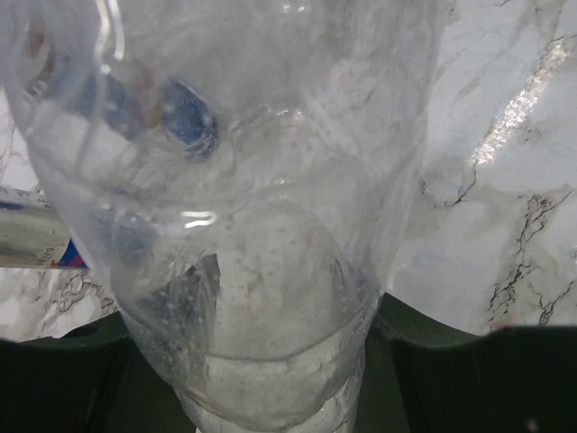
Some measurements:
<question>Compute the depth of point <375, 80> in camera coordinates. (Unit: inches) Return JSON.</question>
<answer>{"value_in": 9.8}</answer>
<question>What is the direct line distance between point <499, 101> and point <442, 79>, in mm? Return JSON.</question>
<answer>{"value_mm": 36}</answer>
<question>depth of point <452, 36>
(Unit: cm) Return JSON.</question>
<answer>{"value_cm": 22.0}</answer>
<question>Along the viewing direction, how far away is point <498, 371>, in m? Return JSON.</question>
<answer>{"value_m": 0.037}</answer>
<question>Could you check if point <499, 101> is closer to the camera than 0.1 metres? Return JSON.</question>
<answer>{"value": false}</answer>
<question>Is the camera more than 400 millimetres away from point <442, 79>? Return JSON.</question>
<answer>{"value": false}</answer>
